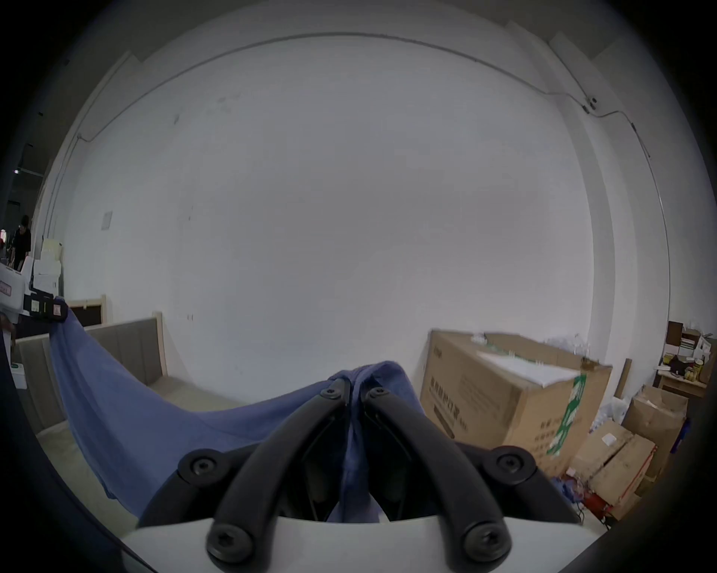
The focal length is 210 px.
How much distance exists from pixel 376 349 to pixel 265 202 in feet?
2.89

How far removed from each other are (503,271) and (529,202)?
0.49 meters

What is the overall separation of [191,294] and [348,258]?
881 millimetres

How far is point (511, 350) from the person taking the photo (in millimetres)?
651

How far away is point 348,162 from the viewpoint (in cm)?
91.9

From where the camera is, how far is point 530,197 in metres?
0.91

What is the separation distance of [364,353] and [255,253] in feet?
2.27

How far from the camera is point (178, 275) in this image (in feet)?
3.03

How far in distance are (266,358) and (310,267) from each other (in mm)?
494

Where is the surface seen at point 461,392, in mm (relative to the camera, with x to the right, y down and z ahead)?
(326, 334, 569)

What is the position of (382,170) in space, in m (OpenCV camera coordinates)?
(0.113, -0.562, 0.920)

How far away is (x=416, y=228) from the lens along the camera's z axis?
926 millimetres

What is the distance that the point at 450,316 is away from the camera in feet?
3.07

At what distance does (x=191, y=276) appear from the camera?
36.41 inches

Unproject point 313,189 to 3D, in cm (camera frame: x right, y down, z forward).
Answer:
(-21.5, -46.3, 92.2)

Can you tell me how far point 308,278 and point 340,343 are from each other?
1.069ft

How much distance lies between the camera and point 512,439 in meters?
0.32

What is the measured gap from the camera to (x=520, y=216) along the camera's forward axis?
36.10 inches
